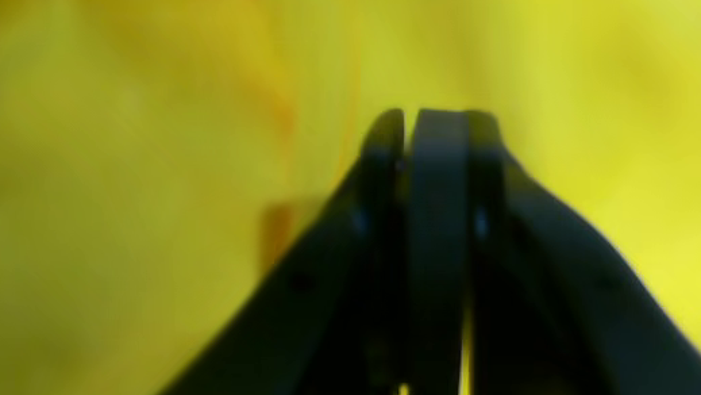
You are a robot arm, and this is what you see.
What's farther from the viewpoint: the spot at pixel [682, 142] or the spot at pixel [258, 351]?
The spot at pixel [682, 142]
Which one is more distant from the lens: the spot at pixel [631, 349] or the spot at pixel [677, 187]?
The spot at pixel [677, 187]
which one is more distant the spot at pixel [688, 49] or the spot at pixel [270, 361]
The spot at pixel [688, 49]
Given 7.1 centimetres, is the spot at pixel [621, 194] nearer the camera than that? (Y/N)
N
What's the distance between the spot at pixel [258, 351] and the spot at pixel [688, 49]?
~11.3 centimetres
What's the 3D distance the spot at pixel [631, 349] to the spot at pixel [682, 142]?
~8.9 centimetres
